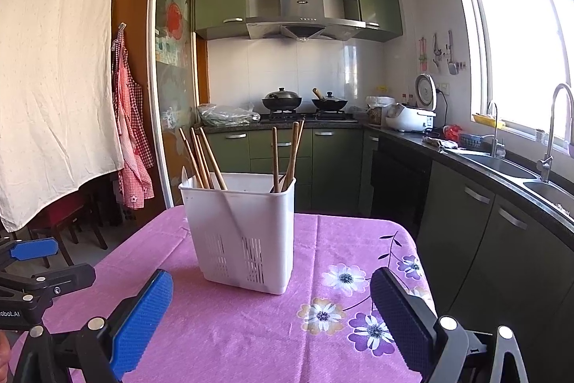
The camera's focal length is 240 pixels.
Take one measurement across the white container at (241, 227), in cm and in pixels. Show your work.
Real size ≈ 16.3 cm
Opposite edges: (232, 285), (239, 173)
Size in the image = √((239 − 232)² + (285 − 173)²) = 112 px
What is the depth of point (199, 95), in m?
1.904
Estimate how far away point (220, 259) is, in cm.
32.9
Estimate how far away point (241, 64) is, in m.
1.983
